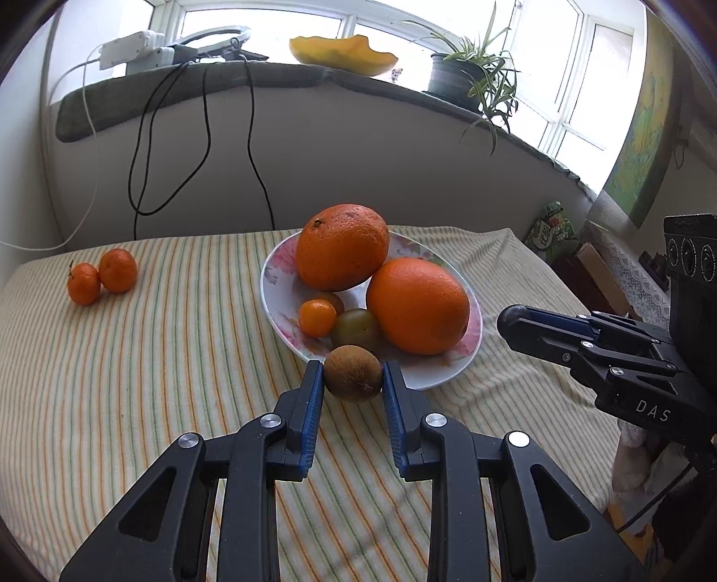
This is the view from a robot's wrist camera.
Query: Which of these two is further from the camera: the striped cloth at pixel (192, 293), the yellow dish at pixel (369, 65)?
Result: The yellow dish is the more distant one.
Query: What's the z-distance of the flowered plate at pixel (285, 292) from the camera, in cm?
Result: Maybe 20 centimetres.
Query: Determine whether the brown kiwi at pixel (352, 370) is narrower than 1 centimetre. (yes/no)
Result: No
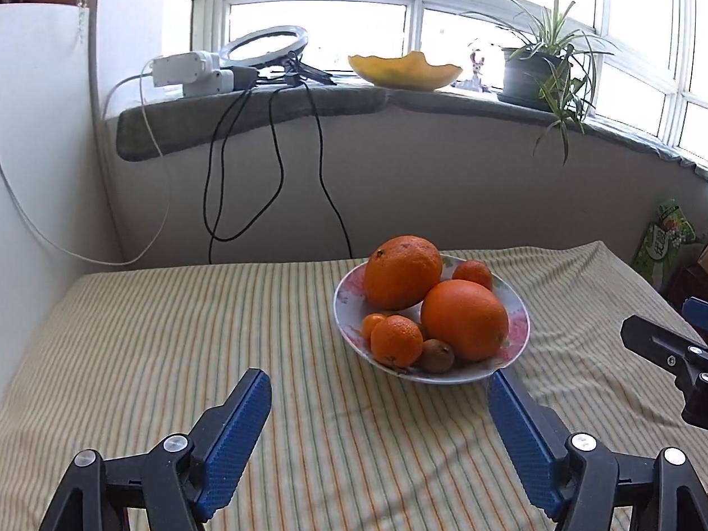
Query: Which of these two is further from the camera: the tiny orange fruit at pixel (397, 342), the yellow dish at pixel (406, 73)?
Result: The yellow dish is the more distant one.
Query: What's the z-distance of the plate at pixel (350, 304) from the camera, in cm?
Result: Maybe 31 centimetres.
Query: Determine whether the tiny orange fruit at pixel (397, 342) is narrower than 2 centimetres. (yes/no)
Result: No
